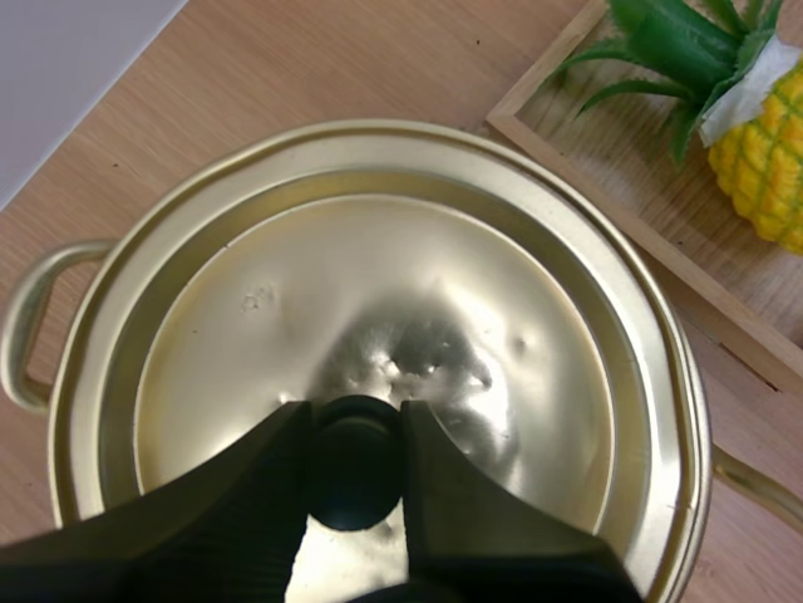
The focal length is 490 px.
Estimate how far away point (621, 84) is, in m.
0.180
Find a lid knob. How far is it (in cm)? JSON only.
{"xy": [356, 475], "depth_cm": 11.2}
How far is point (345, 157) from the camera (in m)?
0.135
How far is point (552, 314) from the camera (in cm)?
13.9
